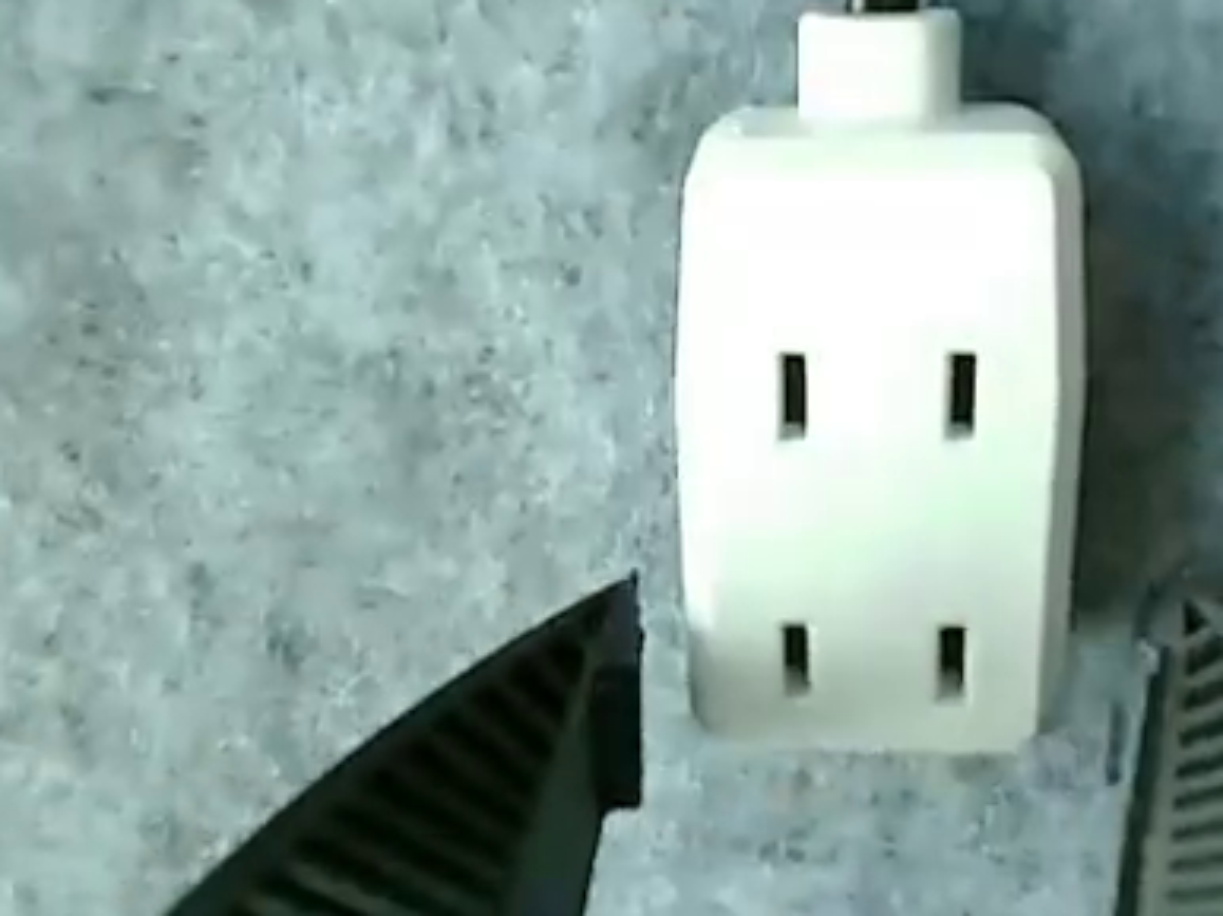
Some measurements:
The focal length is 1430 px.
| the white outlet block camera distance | 0.10 m. |
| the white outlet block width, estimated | 0.03 m. |
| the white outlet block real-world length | 0.06 m. |
